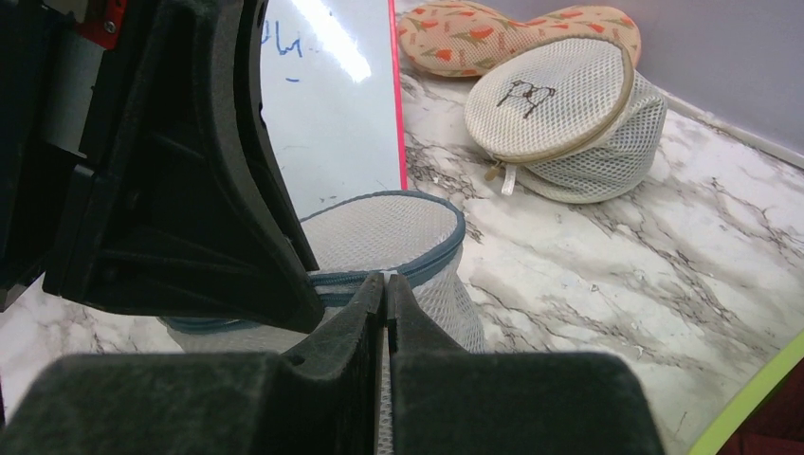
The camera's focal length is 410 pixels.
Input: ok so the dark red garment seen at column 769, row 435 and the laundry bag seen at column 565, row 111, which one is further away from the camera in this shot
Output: laundry bag
